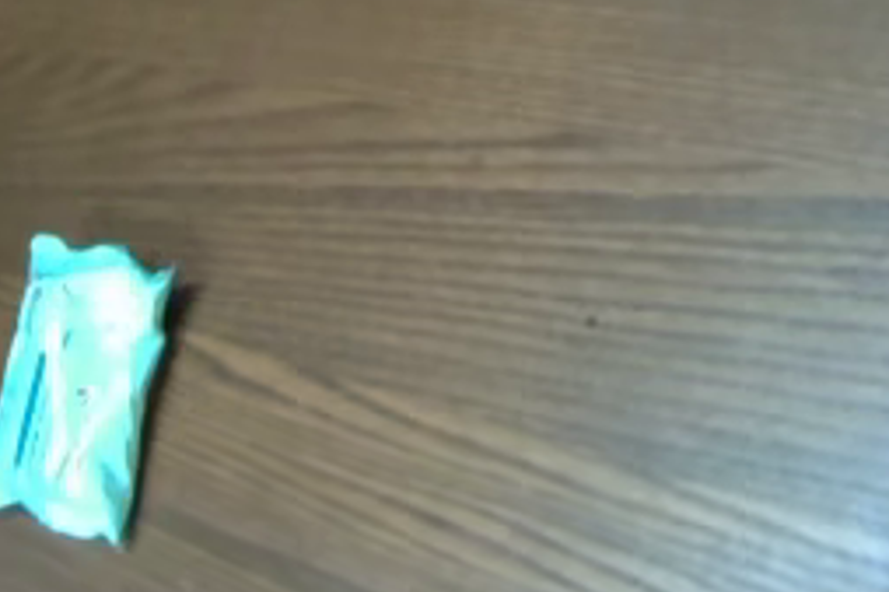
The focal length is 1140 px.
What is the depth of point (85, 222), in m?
0.559
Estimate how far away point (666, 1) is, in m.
0.463
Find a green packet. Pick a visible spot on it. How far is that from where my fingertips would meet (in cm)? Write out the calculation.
Where the fingertips would meet: at (396, 558), depth ≈ 9.5 cm
Green packet: at (54, 474), depth ≈ 48.8 cm
Ahead = object depth - fingertip depth = 48.8 - 9.5 = 39.3 cm
Right of the fingertips ≈ -14.8 cm
Down from the fingertips ≈ 10.9 cm
Total distance = √(ahead² + right² + down²) = √(39.3² + (-14.8)² + 10.9²) = 43.4 cm
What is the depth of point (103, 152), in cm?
57.1
